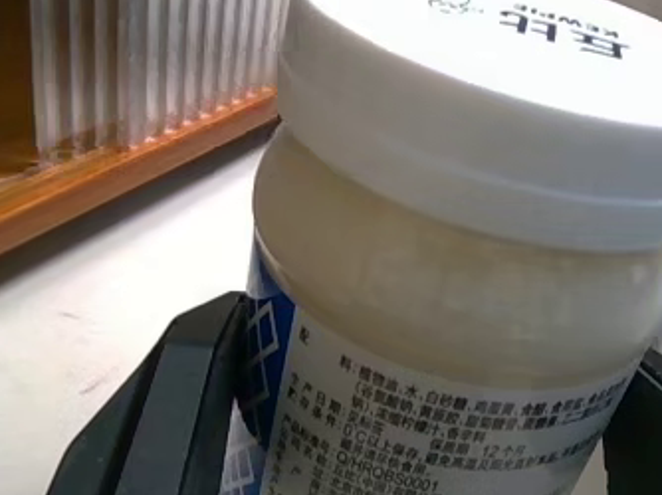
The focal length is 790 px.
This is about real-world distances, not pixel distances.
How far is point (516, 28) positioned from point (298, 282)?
37mm

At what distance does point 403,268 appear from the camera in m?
0.078

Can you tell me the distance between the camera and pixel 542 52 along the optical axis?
0.263ft

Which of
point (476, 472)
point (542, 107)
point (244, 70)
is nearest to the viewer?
point (542, 107)

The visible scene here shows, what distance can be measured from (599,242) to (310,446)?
0.043 m

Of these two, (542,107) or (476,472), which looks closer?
(542,107)

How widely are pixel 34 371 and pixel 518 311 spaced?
4.87 inches

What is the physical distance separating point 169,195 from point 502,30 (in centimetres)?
16.2

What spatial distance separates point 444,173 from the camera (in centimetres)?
7.2

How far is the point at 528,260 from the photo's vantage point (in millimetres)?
76

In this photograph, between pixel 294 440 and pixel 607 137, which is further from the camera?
pixel 294 440

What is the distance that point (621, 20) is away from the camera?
0.326 ft

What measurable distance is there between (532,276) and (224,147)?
0.194 meters

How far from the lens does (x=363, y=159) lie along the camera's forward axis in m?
0.076

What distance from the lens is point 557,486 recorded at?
0.313 feet

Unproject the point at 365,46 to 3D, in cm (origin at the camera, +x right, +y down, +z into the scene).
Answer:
(0.3, -1.9, 7.3)

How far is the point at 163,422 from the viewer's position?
0.258 feet

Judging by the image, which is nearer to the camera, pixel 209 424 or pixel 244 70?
pixel 209 424

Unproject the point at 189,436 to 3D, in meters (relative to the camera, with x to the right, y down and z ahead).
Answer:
(-0.014, 0.019, 0.077)

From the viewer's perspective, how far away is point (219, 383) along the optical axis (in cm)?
9.1

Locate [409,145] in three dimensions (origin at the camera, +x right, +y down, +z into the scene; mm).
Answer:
(7, -9, 72)

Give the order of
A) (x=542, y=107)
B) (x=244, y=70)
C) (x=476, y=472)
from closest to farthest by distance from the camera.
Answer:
(x=542, y=107), (x=476, y=472), (x=244, y=70)
